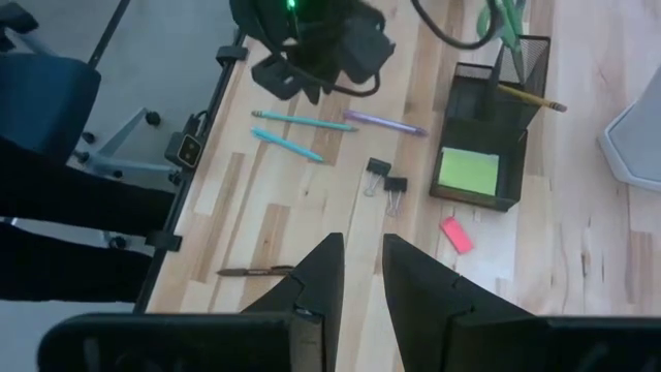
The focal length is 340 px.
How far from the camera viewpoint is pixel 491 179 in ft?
1.527

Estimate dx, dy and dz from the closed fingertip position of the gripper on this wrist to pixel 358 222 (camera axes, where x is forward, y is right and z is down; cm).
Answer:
(37.6, 3.1, 3.1)

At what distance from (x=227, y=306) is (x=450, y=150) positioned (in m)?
0.395

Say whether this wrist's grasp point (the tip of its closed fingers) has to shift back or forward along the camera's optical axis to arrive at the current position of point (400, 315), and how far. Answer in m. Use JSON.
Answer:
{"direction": "back", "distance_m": 0.022}

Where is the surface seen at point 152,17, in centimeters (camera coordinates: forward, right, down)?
(198.0, -106.4, -102.3)

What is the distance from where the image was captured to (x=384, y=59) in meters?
0.352

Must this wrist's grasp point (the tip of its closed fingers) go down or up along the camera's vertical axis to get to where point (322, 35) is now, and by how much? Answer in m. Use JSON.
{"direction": "up", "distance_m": 0.177}

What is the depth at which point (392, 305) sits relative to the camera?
9.4 cm

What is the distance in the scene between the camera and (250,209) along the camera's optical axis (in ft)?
1.708

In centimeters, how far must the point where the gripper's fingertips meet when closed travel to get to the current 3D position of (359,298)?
36.7

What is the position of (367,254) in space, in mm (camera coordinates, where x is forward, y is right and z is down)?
(468, 51, 93)

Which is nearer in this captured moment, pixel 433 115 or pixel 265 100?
pixel 433 115

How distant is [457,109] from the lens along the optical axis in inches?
19.93

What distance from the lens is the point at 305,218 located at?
0.501 m

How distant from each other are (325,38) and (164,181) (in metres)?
1.448

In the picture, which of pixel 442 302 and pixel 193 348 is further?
pixel 442 302

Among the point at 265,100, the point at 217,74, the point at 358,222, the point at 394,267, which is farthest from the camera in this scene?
the point at 217,74

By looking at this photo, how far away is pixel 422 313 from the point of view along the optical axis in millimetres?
71

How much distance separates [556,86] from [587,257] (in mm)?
256

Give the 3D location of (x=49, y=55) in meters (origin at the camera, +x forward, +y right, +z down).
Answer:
(1.164, -0.989, -0.467)

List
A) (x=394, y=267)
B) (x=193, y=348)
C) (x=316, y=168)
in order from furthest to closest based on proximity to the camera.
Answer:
(x=316, y=168), (x=394, y=267), (x=193, y=348)

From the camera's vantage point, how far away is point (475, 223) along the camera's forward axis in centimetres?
45.7

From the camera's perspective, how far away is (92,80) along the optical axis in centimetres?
115.7

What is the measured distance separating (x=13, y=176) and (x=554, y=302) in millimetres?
1055

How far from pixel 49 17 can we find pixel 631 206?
9.867 ft

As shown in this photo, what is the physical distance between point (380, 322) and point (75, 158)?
68.15 inches
